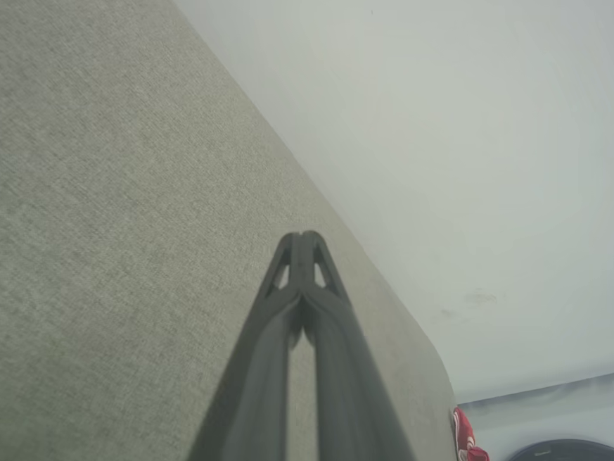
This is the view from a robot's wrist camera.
please estimate depth for the white washing machine located at (578, 433)
Answer in a sentence.
Its depth is about 40.2 inches.
Need to know the nearer one: the point at (23, 249) or the point at (205, 65). Answer in a sentence.
It's the point at (23, 249).
Given the point at (203, 55) and the point at (601, 231), return the one closer to the camera. Tell me briefly.
Closer: the point at (203, 55)
